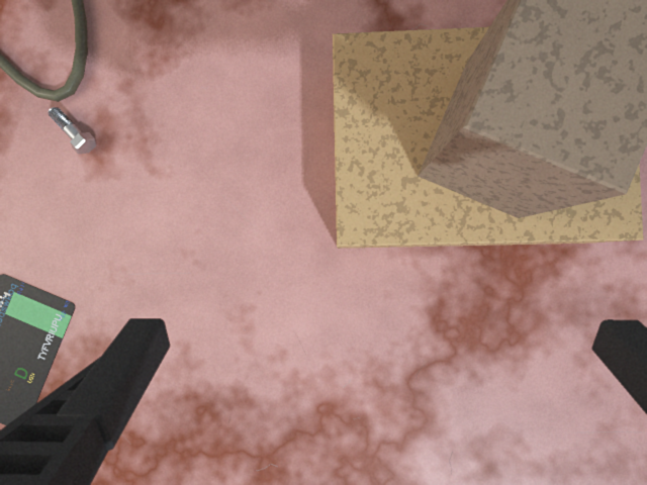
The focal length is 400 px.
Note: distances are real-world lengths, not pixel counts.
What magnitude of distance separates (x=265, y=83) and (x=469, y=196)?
144 mm

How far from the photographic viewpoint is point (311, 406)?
240 millimetres

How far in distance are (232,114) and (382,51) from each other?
0.101m

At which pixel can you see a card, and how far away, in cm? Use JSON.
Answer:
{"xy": [27, 343], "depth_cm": 24.9}

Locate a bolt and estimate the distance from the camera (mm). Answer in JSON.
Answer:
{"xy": [73, 131], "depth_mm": 243}

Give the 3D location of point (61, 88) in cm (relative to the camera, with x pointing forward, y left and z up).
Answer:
(24.8, 16.4, 9.6)

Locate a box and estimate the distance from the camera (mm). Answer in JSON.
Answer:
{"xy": [548, 108], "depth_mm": 123}

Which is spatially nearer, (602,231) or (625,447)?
(602,231)

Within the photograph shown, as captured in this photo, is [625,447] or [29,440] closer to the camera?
[29,440]

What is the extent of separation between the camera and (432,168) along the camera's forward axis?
0.177 metres

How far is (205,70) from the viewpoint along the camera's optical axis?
25.2 centimetres

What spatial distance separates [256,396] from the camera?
242mm

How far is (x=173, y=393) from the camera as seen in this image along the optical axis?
244mm

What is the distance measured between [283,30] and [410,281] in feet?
0.577

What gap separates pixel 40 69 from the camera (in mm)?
256

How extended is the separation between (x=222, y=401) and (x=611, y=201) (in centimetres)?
23.9

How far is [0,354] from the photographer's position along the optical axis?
0.818 feet

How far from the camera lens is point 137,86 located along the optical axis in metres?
0.253

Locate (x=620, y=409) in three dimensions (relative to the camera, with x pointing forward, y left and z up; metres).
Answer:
(0.233, -0.174, -0.098)
